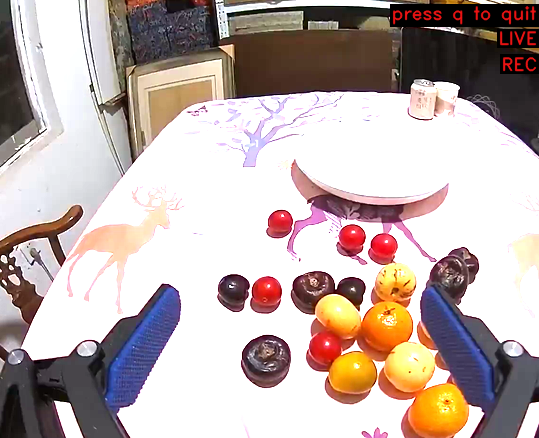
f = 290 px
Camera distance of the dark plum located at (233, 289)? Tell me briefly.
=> Estimated at 282 millimeters.
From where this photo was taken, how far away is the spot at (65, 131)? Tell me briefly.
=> 1137 millimeters.
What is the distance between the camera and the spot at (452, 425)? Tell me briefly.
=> The camera is 136 millimeters from the spot at (452, 425).
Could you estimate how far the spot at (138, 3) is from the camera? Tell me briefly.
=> The spot at (138, 3) sits about 1268 millimeters away.
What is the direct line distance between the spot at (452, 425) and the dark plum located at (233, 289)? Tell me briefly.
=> Just about 228 millimeters.
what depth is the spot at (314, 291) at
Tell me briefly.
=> 274 millimeters or so.
